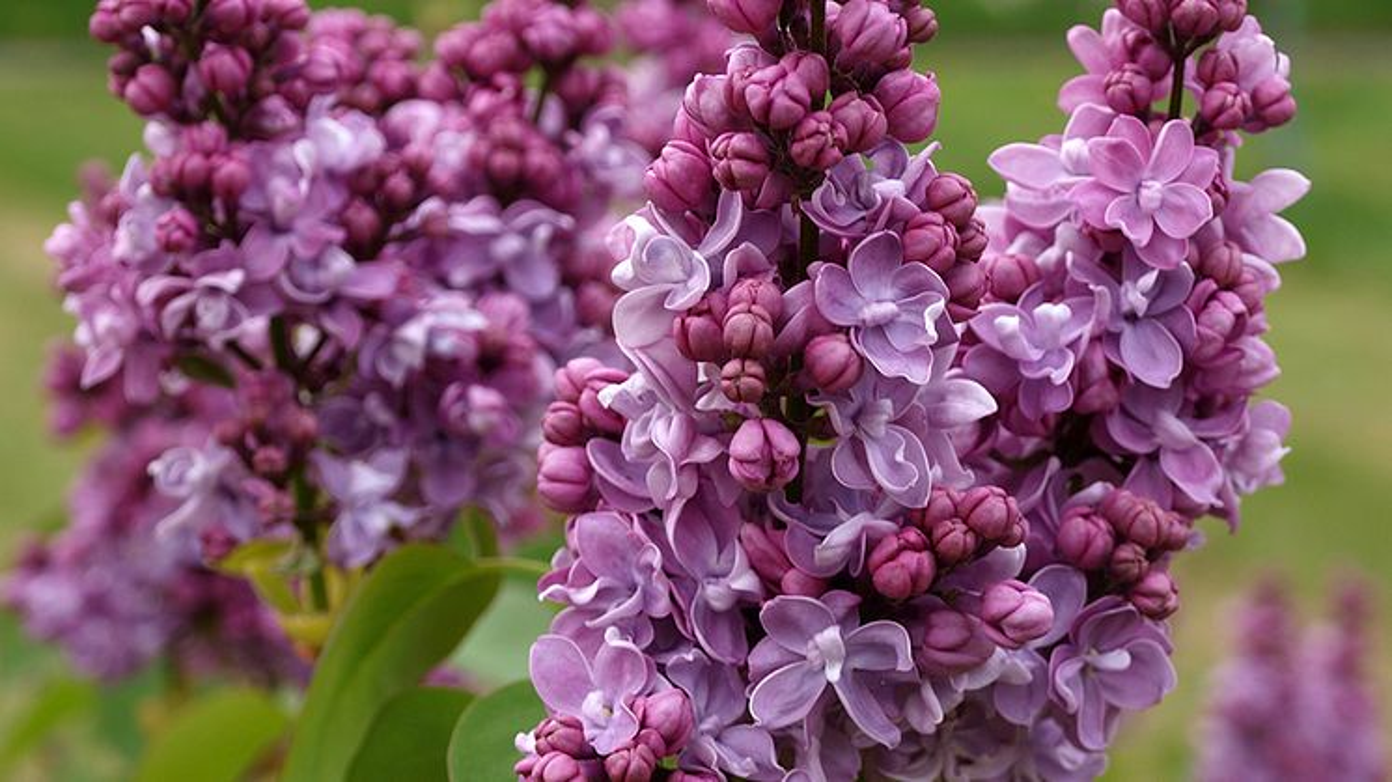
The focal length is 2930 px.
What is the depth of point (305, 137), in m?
0.48
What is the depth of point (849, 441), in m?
0.37
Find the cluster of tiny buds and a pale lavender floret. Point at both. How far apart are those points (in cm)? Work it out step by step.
Cluster of tiny buds: pixel (1127, 547), depth: about 38.8 cm
Pale lavender floret: pixel (823, 665), depth: about 37.1 cm
Offset across the image: about 4.3 cm
Depth offset = 38.8 - 37.1 = 1.7 cm
Distance = sqrt(offset across the image^2 + depth offset^2) = sqrt(4.3^2 + 1.7^2) = 4.6 cm
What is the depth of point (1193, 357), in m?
0.40
